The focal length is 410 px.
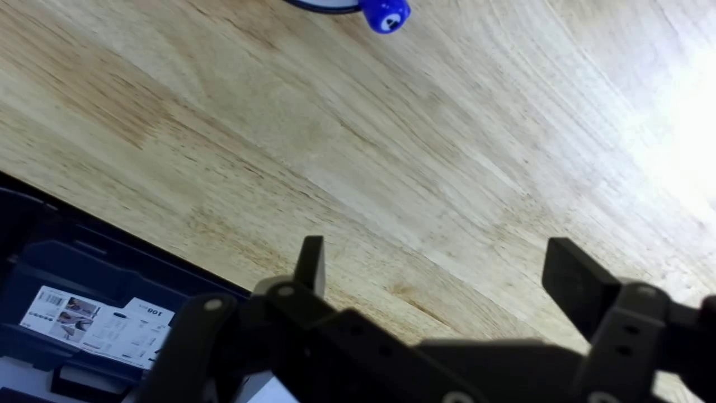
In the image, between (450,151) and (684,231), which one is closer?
(450,151)

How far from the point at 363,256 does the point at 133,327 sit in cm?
49.6

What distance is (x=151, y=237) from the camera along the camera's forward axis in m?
0.332

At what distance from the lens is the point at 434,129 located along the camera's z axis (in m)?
0.313

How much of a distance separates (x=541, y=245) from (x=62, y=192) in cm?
40.3

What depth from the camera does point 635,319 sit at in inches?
3.75

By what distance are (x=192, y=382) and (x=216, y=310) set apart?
0.024m

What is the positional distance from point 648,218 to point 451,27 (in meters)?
0.271

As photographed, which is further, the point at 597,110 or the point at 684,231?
the point at 684,231

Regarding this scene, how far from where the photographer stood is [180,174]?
0.307 metres

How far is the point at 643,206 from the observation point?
37.9 cm

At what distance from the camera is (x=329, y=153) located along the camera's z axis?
0.313 meters

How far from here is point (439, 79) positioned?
0.294 metres

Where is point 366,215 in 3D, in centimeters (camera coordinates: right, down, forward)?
(0.5, 1.0, 34.6)

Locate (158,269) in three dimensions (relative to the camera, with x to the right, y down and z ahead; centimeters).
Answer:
(-30.1, 9.8, 61.0)

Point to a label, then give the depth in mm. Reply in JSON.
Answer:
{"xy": [95, 327], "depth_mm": 652}

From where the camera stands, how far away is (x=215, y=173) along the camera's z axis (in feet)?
1.016

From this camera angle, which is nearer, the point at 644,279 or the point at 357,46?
the point at 357,46
